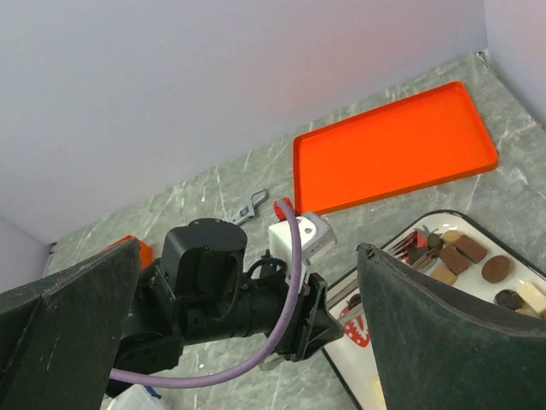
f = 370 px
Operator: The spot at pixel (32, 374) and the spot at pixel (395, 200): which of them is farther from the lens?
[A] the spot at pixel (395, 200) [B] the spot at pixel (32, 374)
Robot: [A] the spot at pixel (395, 200)
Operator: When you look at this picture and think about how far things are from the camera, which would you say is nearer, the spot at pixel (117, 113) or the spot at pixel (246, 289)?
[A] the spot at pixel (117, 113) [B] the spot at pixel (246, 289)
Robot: [B] the spot at pixel (246, 289)
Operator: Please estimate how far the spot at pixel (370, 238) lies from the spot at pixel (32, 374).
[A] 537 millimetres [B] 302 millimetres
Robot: [A] 537 millimetres
